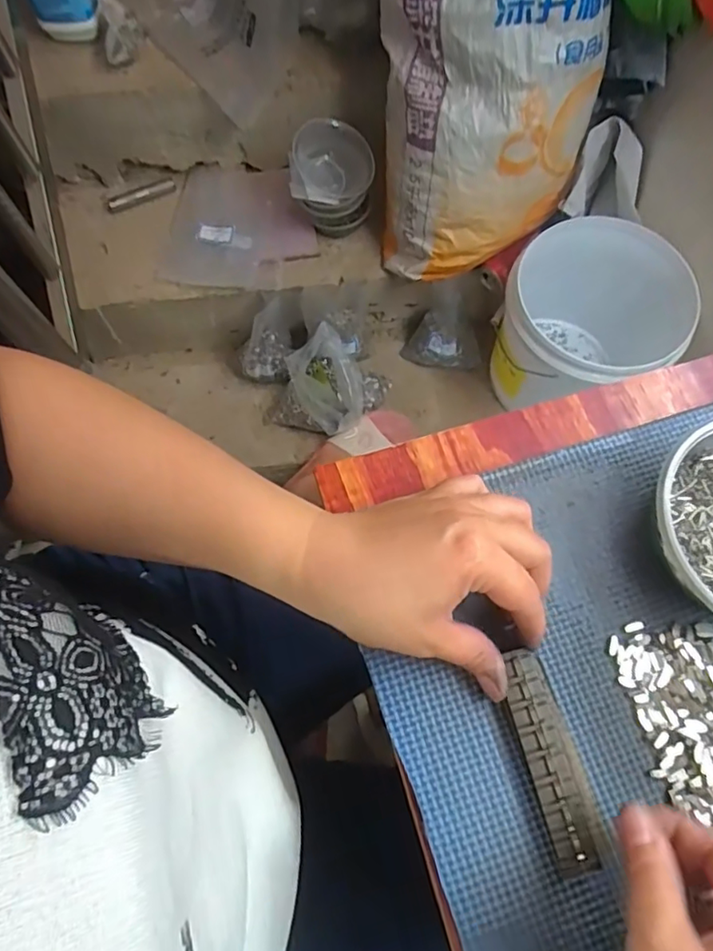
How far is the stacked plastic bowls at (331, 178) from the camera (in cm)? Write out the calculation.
Edge pixels: (333, 118), (333, 238)
Real size ≈ 18.9 cm
Size in pixels = 238 - 118 = 120 px
Focal length ≈ 580 px
Depth = focal length · real size / size in pixels = 580 · 18.9 / 120 = 91.3 cm
